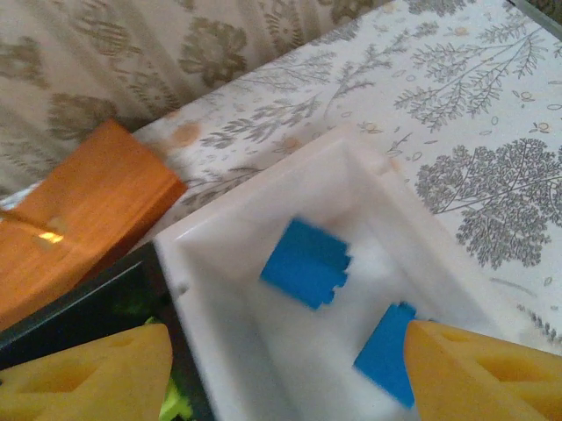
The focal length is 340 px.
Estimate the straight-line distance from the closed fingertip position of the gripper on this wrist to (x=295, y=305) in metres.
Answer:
0.135

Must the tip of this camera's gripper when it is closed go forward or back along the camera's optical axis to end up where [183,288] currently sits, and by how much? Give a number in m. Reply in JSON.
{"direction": "forward", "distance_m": 0.072}

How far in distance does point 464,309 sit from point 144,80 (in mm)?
316

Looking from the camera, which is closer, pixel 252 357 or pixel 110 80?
pixel 252 357

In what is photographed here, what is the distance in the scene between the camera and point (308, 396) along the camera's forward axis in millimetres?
201

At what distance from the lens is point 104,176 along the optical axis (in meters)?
0.295

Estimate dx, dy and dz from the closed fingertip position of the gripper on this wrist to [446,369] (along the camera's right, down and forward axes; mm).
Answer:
(33, -2, -22)

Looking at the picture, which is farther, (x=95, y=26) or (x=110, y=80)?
(x=110, y=80)

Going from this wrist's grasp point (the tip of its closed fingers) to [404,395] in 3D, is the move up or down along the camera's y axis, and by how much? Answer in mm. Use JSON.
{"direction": "down", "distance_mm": 54}

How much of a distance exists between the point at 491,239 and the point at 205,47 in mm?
282

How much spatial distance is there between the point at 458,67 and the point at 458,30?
0.139 feet

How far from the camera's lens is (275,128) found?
29.3 centimetres

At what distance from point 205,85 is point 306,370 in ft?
0.913

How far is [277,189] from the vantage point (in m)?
0.184

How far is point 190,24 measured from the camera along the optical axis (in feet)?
0.958

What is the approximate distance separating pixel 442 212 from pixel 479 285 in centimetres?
10.2

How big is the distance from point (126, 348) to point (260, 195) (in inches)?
4.55

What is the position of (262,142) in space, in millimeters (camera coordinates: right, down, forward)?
(-18, -57, 290)

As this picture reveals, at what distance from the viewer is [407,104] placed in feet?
0.880

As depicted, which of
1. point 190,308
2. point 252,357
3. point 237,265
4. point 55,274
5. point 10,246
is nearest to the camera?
point 190,308

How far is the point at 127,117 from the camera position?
34.2 centimetres

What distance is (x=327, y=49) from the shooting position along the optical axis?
31.6 cm

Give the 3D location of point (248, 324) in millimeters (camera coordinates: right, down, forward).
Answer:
(-21, 70, 210)

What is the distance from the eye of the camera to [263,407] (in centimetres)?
15.3

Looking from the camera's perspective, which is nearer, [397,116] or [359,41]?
[397,116]

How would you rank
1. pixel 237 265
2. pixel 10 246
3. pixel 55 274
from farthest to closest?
pixel 10 246, pixel 55 274, pixel 237 265

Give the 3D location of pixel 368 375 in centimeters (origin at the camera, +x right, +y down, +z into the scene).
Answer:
(4.2, 8.3, 17.0)
